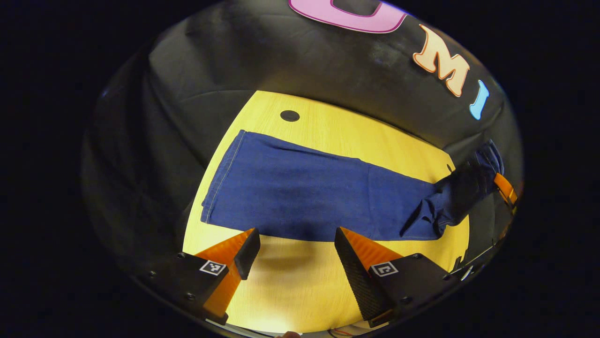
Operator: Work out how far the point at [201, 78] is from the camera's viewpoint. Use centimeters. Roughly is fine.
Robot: 30cm.
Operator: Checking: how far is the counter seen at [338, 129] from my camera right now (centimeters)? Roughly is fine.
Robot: 36cm.
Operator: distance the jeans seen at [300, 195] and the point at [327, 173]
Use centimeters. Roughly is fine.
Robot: 7cm.
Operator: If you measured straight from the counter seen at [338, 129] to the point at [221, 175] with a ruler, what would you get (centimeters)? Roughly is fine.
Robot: 29cm.
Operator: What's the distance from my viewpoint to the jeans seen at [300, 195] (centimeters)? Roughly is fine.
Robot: 24cm.
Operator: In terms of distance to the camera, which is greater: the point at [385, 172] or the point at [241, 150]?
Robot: The point at [385, 172].
